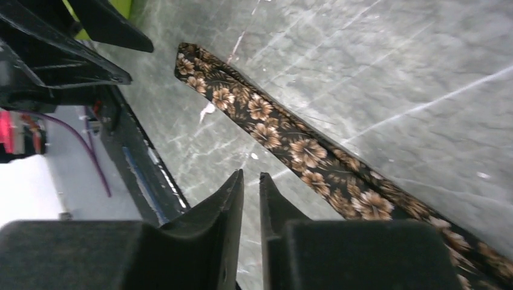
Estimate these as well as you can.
Please report the distance between the fingertips and the fabric @ x=366, y=197. In cm, please. Number only.

8.5

